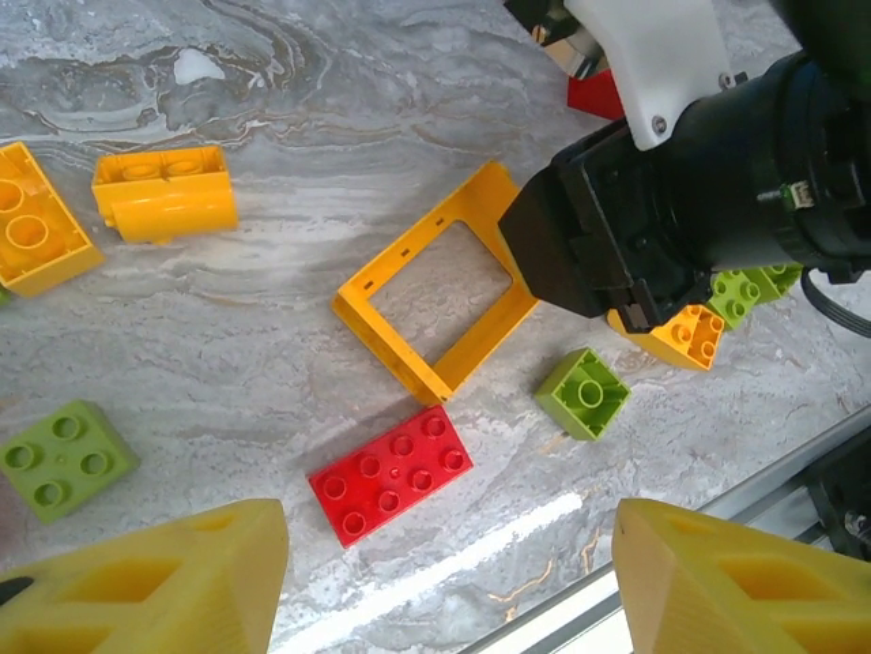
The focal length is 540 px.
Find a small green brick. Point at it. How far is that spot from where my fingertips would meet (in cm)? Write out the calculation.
Where the fingertips would meet: at (449, 528), depth ≈ 9.3 cm
Small green brick: at (71, 455), depth ≈ 18.7 cm
Forward = object depth - fingertip depth = 18.7 - 9.3 = 9.4 cm
Right of the fingertips ≈ -13.3 cm
Down from the fingertips ≈ 1.0 cm
Total distance = √(forward² + right² + down²) = √(9.4² + (-13.3)² + 1.0²) = 16.3 cm
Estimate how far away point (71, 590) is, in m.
0.062
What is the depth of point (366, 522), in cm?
21.4
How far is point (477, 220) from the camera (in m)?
0.267
